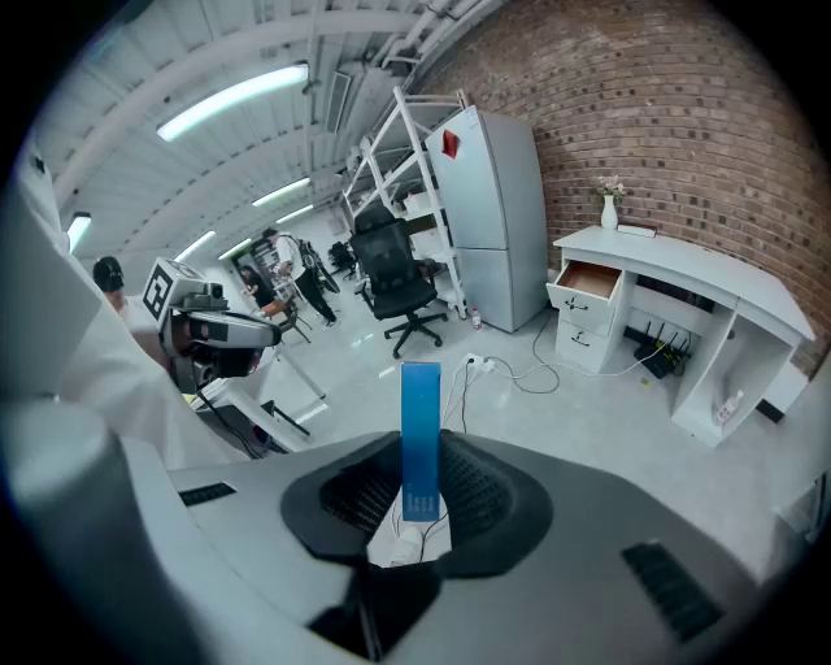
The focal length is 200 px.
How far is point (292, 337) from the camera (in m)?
3.212
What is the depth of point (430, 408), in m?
0.100
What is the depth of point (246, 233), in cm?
442.5
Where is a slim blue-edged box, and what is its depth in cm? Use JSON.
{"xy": [418, 435], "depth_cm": 10.0}
